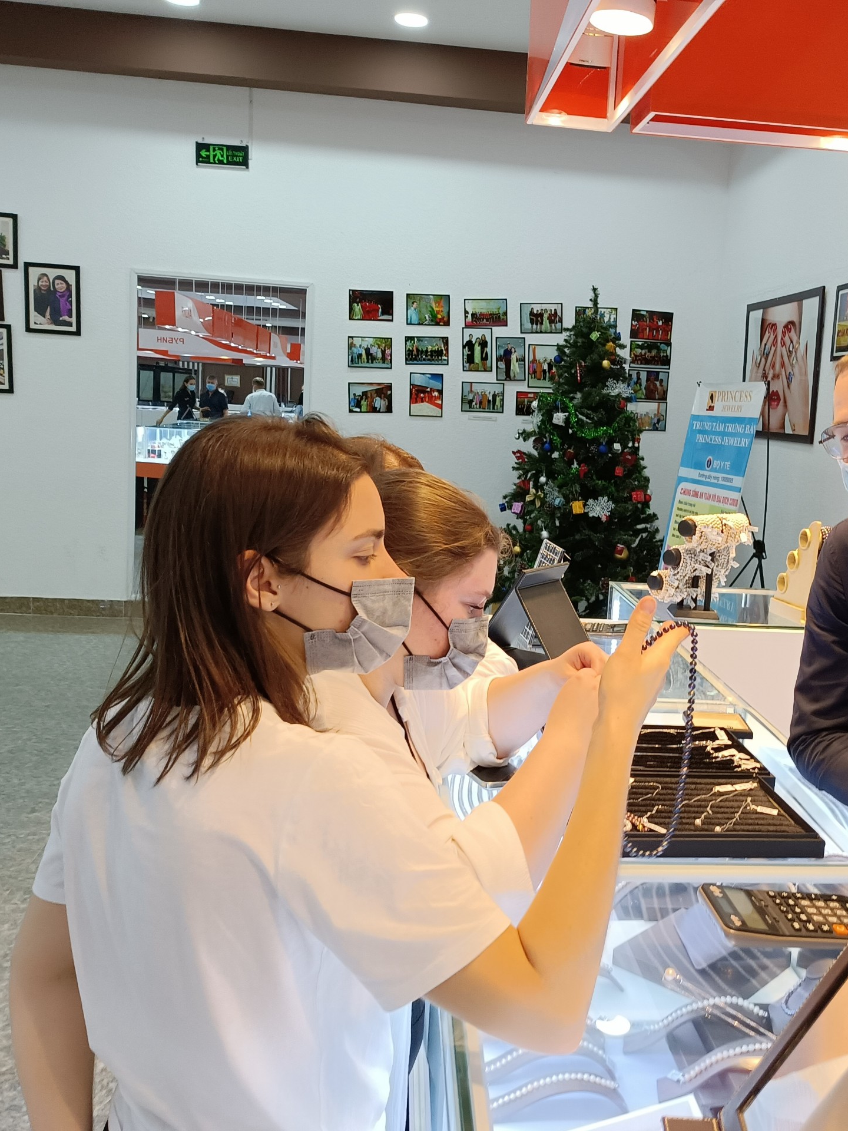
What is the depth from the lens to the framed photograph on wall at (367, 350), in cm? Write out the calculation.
Edge pixels: (347, 352), (392, 352)
Physical size across the line of sight ≈ 32.9 cm
Size in the image = 392 - 347 = 45 px
Focal length ≈ 1010 px
Distance = focal length * physical size / size in the image = 1010 * 32.9 / 45 = 738.4 cm
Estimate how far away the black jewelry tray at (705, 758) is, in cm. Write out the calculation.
Edge pixels: (631, 770), (772, 775)
Physical size across the line of sight ≈ 25.4 cm
Size in the image = sqrt((772 - 631)^2 + (775 - 770)^2) = 141 px
Distance = focal length * physical size / size in the image = 1010 * 25.4 / 141 = 181.9 cm
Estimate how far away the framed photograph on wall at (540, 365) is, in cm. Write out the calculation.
Edge pixels: (542, 344), (542, 388)
Physical size across the line of sight ≈ 33.1 cm
Size in the image = 388 - 344 = 44 px
Distance = focal length * physical size / size in the image = 1010 * 33.1 / 44 = 759.8 cm
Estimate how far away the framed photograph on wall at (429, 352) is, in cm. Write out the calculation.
Edge pixels: (404, 350), (448, 350)
Physical size across the line of sight ≈ 32.6 cm
Size in the image = 448 - 404 = 44 px
Distance = focal length * physical size / size in the image = 1010 * 32.6 / 44 = 748.3 cm
